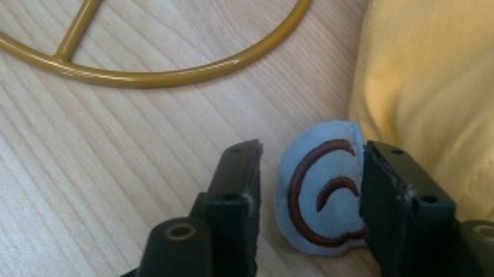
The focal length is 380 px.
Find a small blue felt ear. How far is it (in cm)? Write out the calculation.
Location: (322, 162)
Endpoints: (318, 125), (320, 255)
Apparent span = sqrt((320 - 318)^2 + (255 - 125)^2) = 130 px
Real span: about 4.3 cm
Depth = focal length * real span / apparent span = 380 * 4.3 / 130 = 12.6 cm
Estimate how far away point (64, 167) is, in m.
0.12
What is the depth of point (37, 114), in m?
0.13
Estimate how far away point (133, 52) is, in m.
0.14
